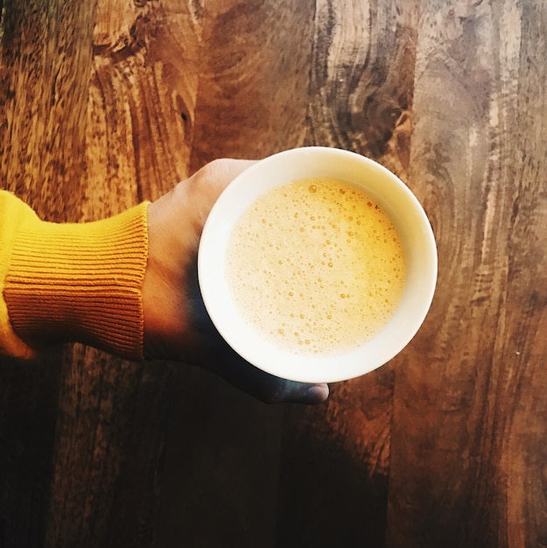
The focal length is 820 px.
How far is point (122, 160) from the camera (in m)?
0.47
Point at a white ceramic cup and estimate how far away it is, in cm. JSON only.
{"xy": [385, 200], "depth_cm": 32.8}
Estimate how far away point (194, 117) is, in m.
0.47
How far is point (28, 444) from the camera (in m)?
0.47
